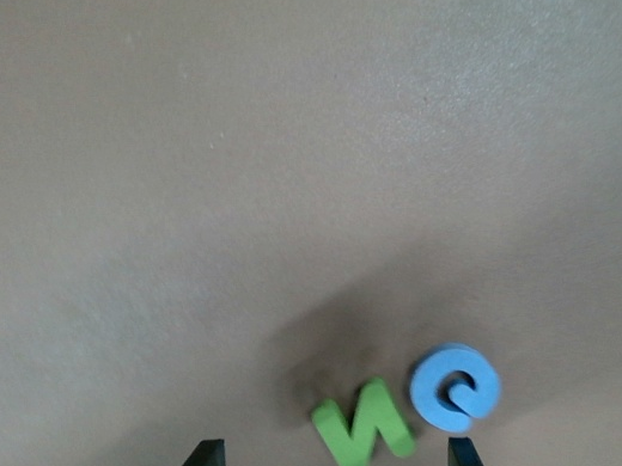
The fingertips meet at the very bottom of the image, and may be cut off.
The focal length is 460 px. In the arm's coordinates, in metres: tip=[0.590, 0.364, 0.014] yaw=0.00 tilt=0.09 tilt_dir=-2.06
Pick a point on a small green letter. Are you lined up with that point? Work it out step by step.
Small green letter: pixel (352, 447)
Where the gripper would land: (338, 441)
Gap right in the picture ≈ 0.005 m
Gap up in the picture ≈ -0.002 m
Picture right, in the arm's axes = (cos(yaw), sin(yaw)) = (cos(0.00), sin(0.00)) = (1.000, 0.000)
Picture up, in the arm's axes = (-sin(yaw), cos(yaw)) = (0.000, 1.000)
Move = gap right · picture right + gap up · picture up = 0.005 · (1.000, 0.000) + (-0.002) · (0.000, 1.000) = (0.005, -0.002) m
Target = tip + move = (0.590, 0.364) + (0.005, -0.002) = (0.595, 0.362) m
Length of the move = √(0.005² + (-0.002)²) = 0.005 m
Lined up (within 0.02 m)? 0.005 < 0.02, so yes
